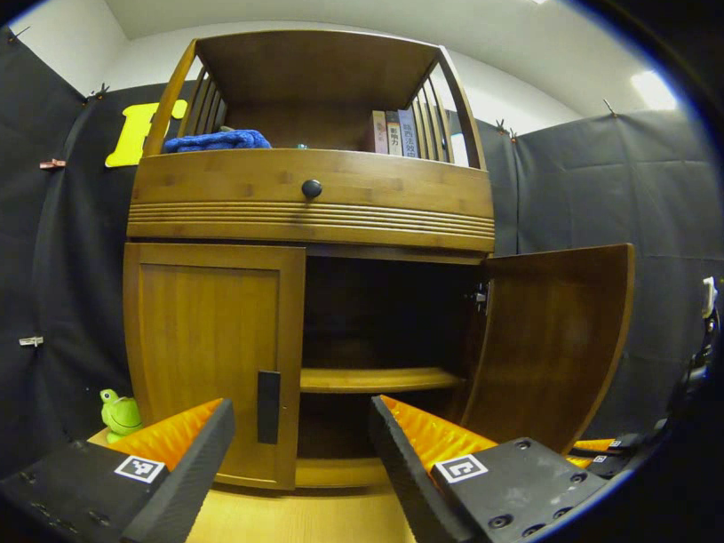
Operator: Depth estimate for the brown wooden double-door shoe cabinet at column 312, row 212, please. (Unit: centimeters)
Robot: 36.6 centimeters.
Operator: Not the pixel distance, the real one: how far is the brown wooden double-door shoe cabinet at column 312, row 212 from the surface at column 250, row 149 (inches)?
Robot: 5.7 inches.
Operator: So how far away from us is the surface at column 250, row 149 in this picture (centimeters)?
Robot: 35.5 centimeters.
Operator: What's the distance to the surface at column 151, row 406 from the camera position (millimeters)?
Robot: 323 millimeters.
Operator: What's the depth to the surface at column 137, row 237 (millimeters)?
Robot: 321 millimeters.
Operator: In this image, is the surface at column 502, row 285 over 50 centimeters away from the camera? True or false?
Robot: False.
